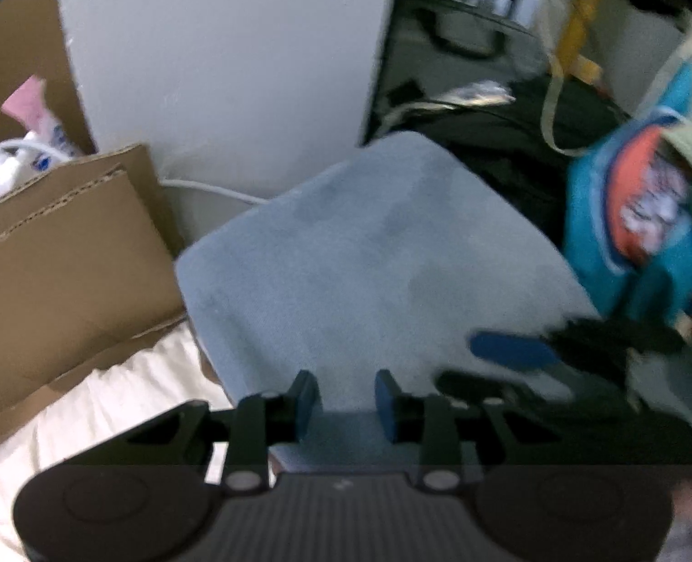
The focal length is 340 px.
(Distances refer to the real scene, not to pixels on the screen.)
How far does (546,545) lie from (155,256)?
0.266m

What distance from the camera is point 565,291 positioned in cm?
18.7

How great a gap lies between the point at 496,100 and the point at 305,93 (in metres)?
0.313

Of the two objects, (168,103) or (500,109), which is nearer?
(168,103)

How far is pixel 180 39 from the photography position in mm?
143

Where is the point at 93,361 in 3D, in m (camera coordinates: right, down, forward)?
(-0.249, 0.076, 0.256)

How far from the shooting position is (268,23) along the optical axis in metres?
0.166

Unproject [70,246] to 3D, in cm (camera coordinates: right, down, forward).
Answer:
(-17.8, -2.5, 16.3)

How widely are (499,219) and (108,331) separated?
0.333 meters

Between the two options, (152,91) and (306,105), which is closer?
(152,91)

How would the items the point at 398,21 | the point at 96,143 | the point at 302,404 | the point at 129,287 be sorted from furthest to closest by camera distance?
the point at 398,21
the point at 129,287
the point at 96,143
the point at 302,404

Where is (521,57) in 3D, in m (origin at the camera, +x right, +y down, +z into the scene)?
(0.308, -0.396, 0.434)

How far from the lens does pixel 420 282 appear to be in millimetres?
182

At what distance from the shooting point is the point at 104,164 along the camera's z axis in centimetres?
16.0

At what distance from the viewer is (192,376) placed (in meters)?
0.259

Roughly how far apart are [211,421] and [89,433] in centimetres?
23.7

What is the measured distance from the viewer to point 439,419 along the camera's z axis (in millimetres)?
82

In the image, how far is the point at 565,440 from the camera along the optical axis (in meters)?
0.062

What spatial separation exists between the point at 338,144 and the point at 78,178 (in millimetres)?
222

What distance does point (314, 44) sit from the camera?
0.653ft

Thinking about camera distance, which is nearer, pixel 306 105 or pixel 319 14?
pixel 319 14

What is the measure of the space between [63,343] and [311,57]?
12.38 inches

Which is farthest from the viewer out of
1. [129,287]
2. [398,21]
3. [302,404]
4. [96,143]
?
[398,21]
